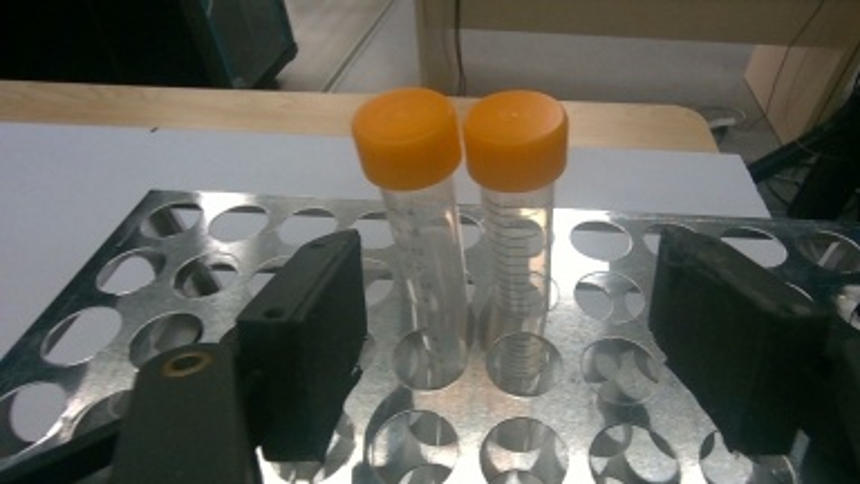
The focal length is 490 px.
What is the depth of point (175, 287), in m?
0.139
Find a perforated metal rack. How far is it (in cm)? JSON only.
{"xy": [585, 453], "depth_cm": 10.5}
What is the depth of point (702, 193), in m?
0.284
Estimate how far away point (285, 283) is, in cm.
8.1
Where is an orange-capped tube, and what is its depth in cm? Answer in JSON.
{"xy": [406, 140], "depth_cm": 9.0}
